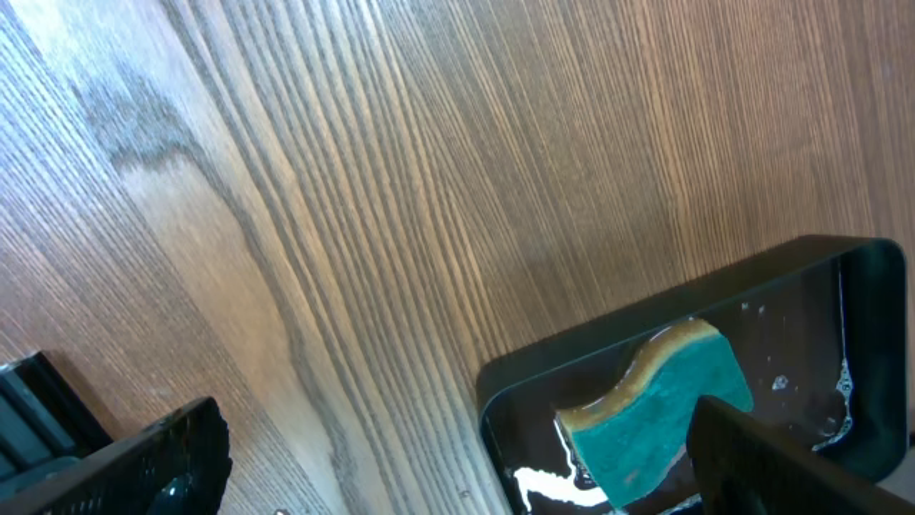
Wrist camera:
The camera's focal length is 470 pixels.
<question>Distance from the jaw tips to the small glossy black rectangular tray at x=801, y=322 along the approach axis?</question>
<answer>about 0.192 metres</answer>
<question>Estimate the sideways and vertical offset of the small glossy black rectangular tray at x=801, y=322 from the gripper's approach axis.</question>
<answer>right 0.235 metres, then down 0.105 metres</answer>
